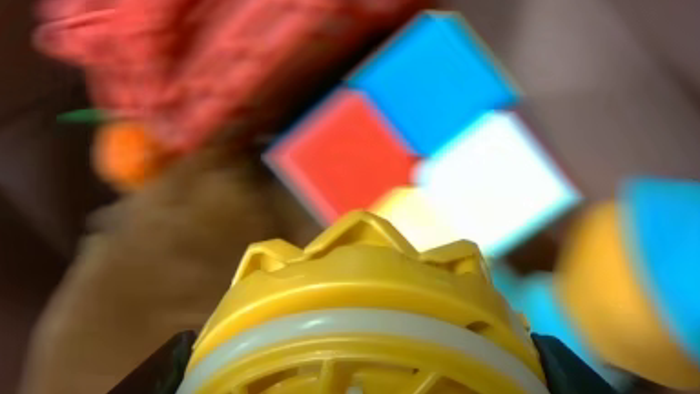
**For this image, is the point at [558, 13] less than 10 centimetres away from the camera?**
No.

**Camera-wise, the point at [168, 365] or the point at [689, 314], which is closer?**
point at [168, 365]

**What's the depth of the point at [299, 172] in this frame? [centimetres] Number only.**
13.7

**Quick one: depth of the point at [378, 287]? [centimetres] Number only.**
7.3

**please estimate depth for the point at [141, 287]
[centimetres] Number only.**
14.3

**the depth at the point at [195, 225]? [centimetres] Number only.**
14.4

